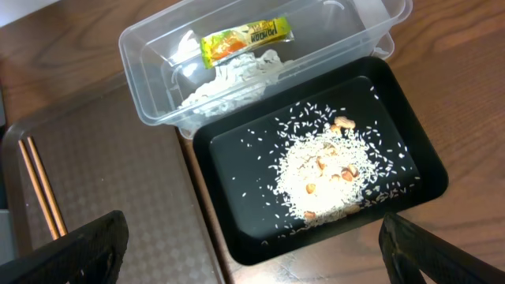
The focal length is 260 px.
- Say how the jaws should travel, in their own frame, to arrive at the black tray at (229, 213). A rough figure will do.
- 0.03 m left / 0.17 m down / 0.21 m forward
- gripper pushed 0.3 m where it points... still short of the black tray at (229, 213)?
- no
